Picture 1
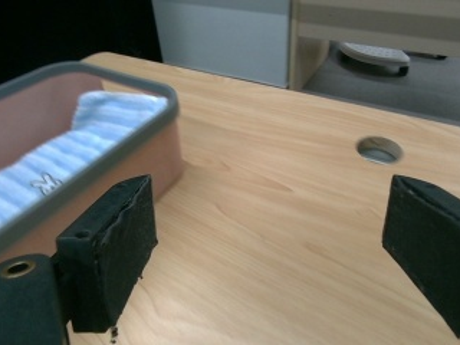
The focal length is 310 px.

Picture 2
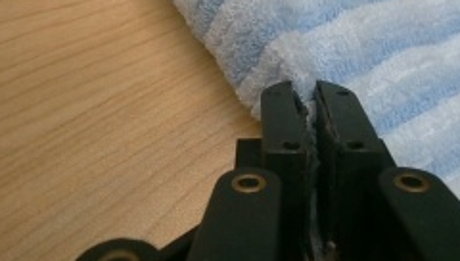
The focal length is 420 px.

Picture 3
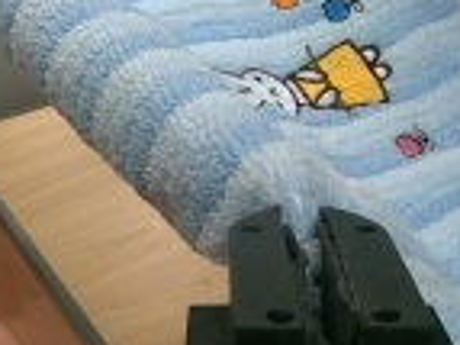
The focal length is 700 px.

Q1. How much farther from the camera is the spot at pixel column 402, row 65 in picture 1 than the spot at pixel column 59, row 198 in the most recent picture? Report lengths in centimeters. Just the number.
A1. 110.3

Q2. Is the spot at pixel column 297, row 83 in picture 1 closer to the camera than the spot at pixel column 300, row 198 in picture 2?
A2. no

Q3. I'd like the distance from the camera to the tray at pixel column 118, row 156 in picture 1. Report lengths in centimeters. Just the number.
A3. 24.0

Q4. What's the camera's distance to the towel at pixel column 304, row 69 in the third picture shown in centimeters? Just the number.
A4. 19.7

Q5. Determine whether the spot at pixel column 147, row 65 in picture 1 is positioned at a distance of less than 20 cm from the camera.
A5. no

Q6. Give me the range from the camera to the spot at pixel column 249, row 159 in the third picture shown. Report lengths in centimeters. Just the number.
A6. 12.6

